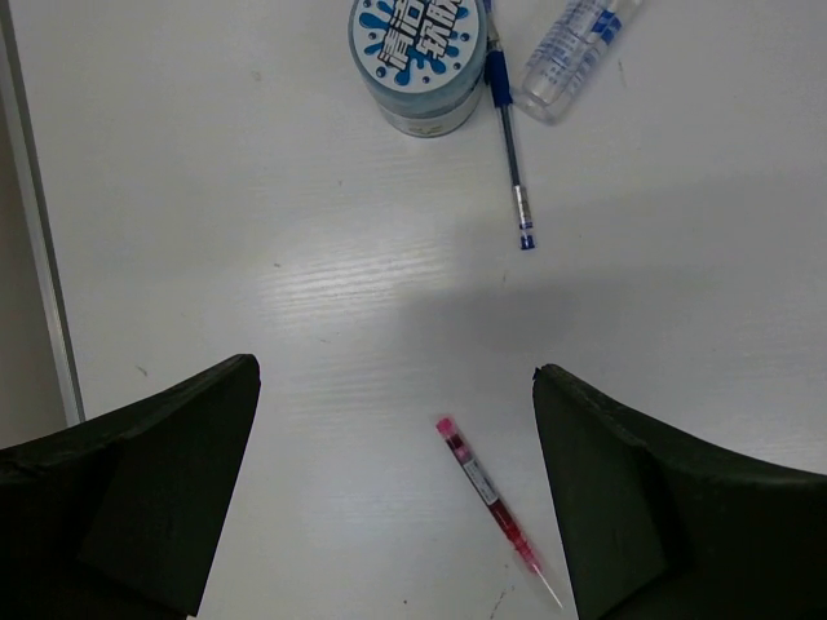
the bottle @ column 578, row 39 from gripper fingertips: 23.0 centimetres.
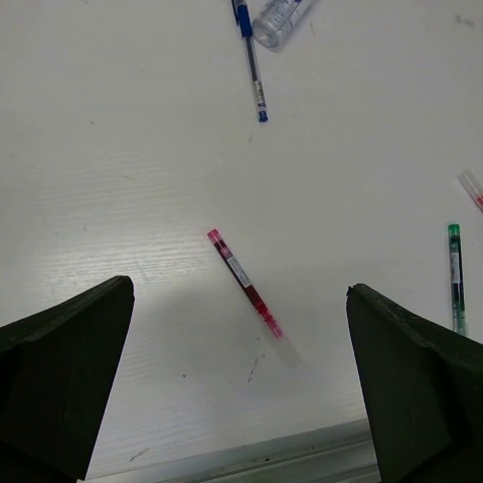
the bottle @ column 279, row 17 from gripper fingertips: 33.8 centimetres.
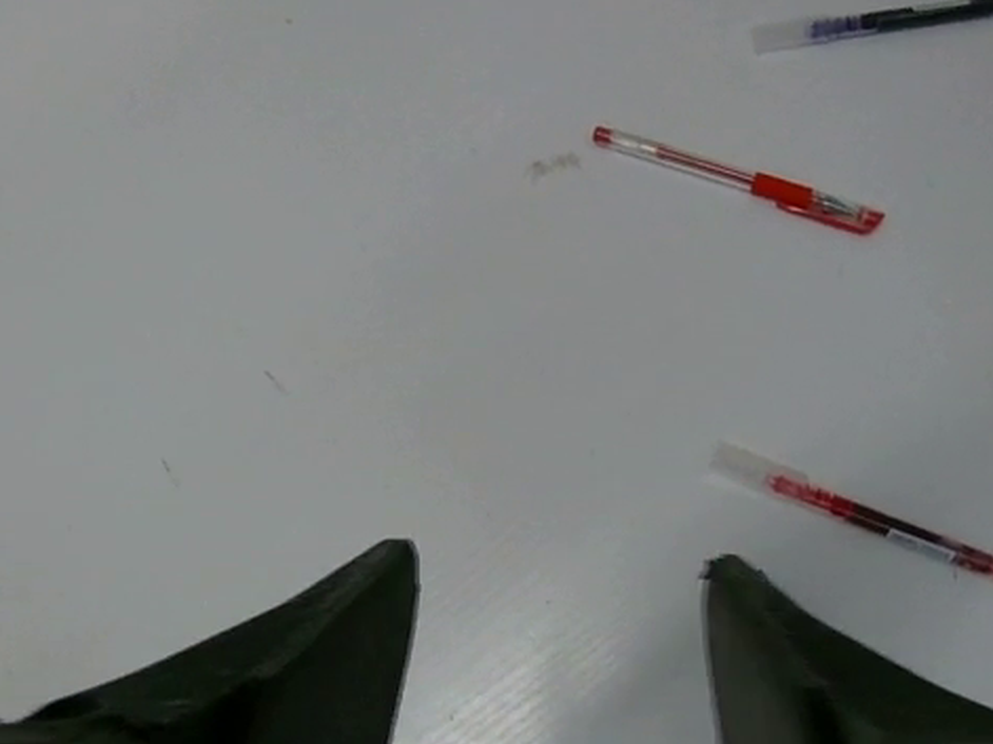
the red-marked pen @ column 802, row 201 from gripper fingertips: 31.8 centimetres.
